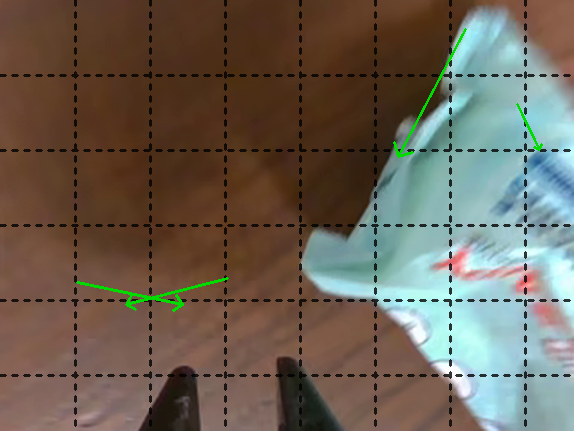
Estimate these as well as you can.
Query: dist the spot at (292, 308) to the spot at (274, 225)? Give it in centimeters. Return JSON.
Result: {"estimate_cm": 2.2}
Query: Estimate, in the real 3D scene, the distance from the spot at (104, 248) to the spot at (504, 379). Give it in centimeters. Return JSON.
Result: {"estimate_cm": 10.5}
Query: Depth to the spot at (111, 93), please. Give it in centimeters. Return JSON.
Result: {"estimate_cm": 14.6}
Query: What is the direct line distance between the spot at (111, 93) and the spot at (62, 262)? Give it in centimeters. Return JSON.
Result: {"estimate_cm": 4.5}
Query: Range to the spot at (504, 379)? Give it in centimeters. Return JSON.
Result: {"estimate_cm": 15.4}
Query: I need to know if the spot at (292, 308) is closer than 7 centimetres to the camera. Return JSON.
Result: {"estimate": false}
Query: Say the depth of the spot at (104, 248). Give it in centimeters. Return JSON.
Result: {"estimate_cm": 14.6}
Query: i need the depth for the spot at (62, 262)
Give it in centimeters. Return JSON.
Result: {"estimate_cm": 14.5}
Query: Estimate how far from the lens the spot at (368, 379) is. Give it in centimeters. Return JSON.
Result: {"estimate_cm": 15.8}
